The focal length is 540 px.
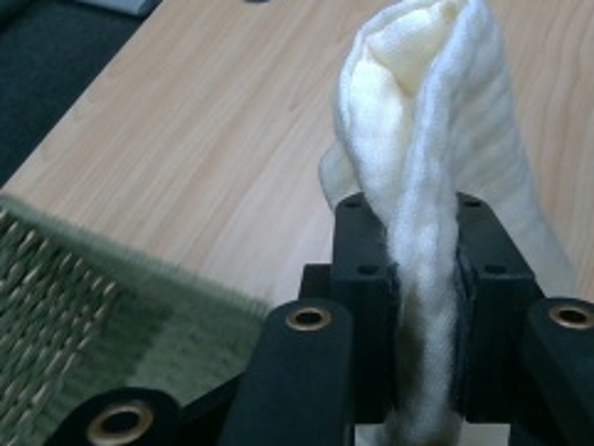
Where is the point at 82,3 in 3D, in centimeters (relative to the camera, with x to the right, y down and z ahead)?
(-62.2, -64.5, 169.5)

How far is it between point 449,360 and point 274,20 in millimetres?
431

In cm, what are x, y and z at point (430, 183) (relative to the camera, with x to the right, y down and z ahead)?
(2.4, -0.7, 9.6)

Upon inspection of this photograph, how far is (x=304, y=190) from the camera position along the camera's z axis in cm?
37.3

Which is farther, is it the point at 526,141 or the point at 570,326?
the point at 526,141

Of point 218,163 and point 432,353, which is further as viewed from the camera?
point 218,163

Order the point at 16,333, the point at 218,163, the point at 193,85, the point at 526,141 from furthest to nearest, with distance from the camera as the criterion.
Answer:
1. the point at 193,85
2. the point at 218,163
3. the point at 526,141
4. the point at 16,333

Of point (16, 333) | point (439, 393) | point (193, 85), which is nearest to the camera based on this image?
point (439, 393)

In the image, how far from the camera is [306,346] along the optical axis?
0.069m

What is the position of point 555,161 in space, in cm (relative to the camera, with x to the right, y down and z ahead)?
(17.0, -4.1, 33.3)

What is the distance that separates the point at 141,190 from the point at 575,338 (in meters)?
0.378

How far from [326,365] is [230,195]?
328 mm

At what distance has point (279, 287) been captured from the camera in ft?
1.120

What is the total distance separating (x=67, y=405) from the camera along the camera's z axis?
1.102 feet

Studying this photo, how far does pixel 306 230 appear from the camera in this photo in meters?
0.357

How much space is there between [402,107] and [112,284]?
287 mm

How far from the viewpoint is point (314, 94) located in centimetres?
41.4

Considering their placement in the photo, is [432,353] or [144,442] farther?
[432,353]

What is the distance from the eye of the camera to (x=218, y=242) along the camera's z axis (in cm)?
37.0

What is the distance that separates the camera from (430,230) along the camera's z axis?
9.2 cm

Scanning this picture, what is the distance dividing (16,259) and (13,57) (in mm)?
1579

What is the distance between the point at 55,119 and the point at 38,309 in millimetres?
1289

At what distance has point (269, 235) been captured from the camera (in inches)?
14.27
